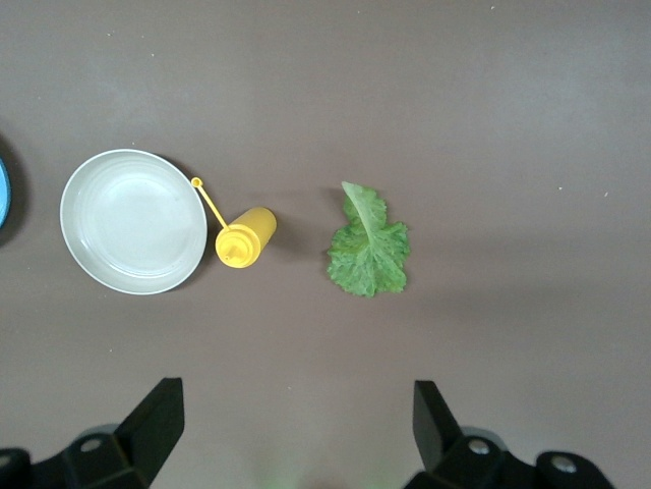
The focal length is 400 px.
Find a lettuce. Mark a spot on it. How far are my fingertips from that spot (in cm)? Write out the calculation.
Where the fingertips would meet: at (302, 389), depth ≈ 16.4 cm
Lettuce: at (368, 246), depth ≈ 53.3 cm
Forward = object depth - fingertip depth = 53.3 - 16.4 = 36.9 cm
Right of the fingertips ≈ 6.6 cm
Down from the fingertips ≈ -6.0 cm
Distance = sqrt(forward^2 + right^2 + down^2) = sqrt(36.9^2 + 6.6^2 + (-6.0)^2) = 38.0 cm
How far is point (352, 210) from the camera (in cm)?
53.7
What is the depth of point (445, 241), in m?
0.551
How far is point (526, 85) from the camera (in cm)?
50.4
